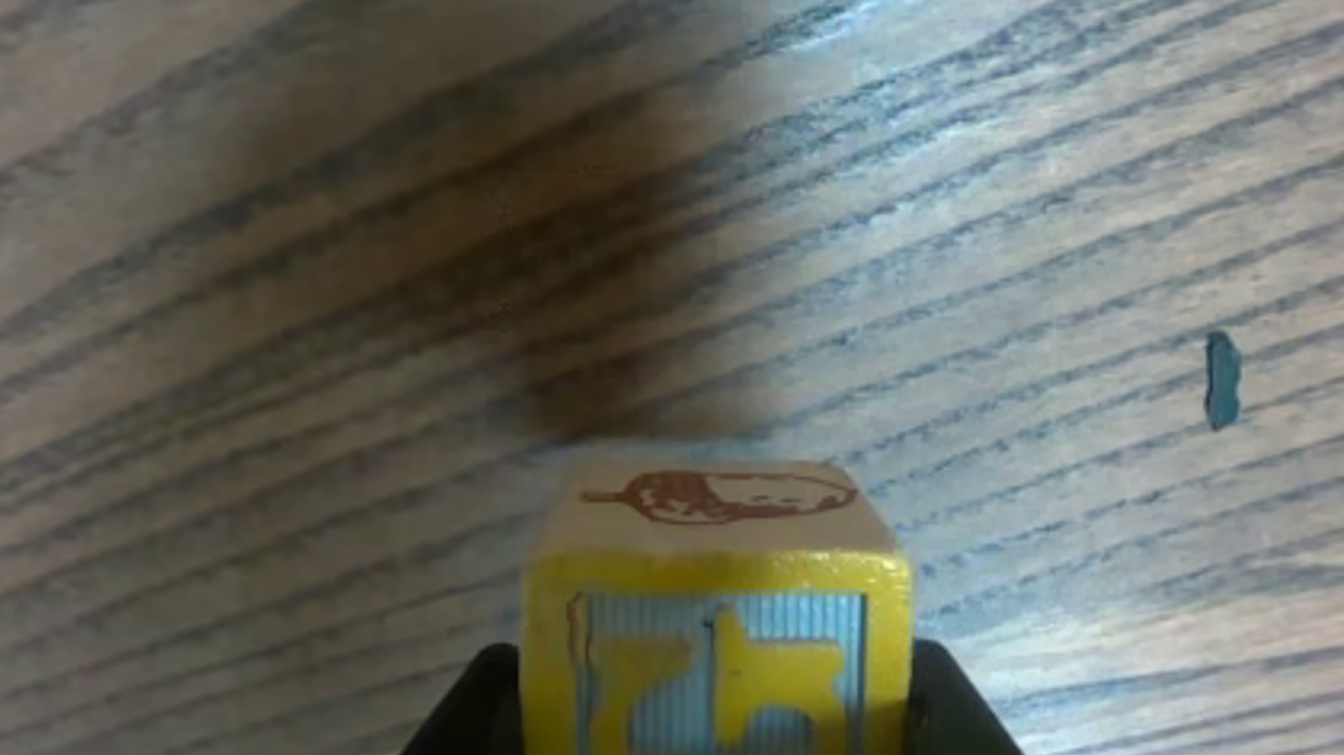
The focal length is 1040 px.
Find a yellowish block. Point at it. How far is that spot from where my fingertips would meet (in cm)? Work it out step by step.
Where the fingertips would meet: pixel (685, 703), depth ≈ 9.5 cm
Yellowish block: pixel (715, 641), depth ≈ 7.6 cm
Ahead = object depth − fingertip depth = 7.6 − 9.5 = -1.9 cm
Right of the fingertips ≈ 0.2 cm
Down from the fingertips ≈ -1.1 cm
Straight-line distance = √(ahead² + right² + down²) = √((-1.9)² + 0.2² + (-1.1)²) = 2.2 cm
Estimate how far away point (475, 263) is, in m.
0.13
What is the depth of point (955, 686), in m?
0.08
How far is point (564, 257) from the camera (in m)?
0.13
